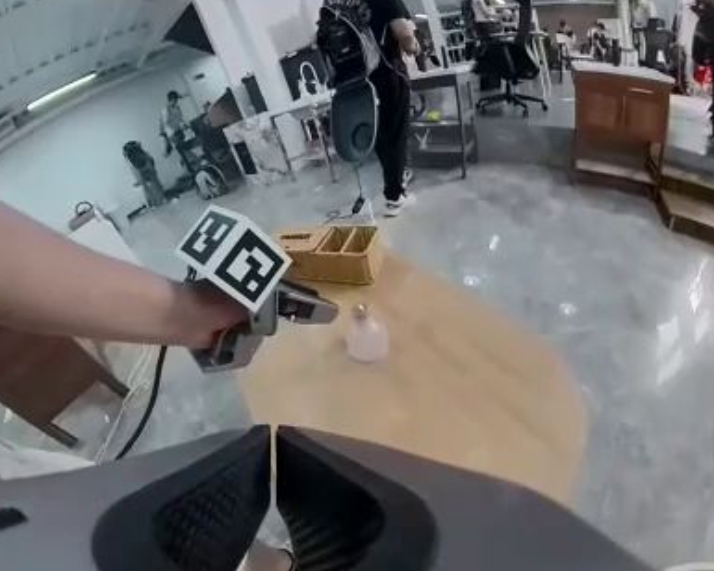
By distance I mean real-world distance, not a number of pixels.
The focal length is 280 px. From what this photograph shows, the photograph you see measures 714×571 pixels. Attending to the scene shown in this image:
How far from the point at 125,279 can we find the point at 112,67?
20.691 ft

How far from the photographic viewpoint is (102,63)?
2737 mm

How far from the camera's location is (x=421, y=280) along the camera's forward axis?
678 mm

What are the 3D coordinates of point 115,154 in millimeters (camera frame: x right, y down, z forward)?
(-4281, -2562, 3669)

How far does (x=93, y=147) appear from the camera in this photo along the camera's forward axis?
10.859 ft

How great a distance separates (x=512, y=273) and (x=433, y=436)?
3.718 feet

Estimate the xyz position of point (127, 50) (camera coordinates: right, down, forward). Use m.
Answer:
(-3.551, -4.176, 2.885)

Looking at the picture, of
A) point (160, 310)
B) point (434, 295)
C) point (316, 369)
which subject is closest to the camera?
point (160, 310)

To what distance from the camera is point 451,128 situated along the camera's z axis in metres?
2.187

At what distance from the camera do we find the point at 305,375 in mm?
532

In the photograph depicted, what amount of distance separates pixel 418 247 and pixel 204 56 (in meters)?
6.411

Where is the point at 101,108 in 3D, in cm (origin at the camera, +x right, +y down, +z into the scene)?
(-435.8, -339.0, 320.4)

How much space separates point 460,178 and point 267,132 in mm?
2220

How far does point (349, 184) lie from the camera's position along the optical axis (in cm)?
258.7

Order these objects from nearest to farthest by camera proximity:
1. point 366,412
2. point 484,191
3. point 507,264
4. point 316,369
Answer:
point 366,412, point 316,369, point 507,264, point 484,191

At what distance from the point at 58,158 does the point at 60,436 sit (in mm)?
5200

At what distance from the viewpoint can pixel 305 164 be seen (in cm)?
345.3

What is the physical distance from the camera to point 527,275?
1.292 m

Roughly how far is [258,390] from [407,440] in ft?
0.972

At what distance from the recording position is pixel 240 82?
324.9 centimetres

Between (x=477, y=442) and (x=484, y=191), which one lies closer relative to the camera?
(x=477, y=442)

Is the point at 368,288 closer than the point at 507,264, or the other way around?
the point at 368,288

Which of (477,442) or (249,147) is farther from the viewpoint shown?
(249,147)
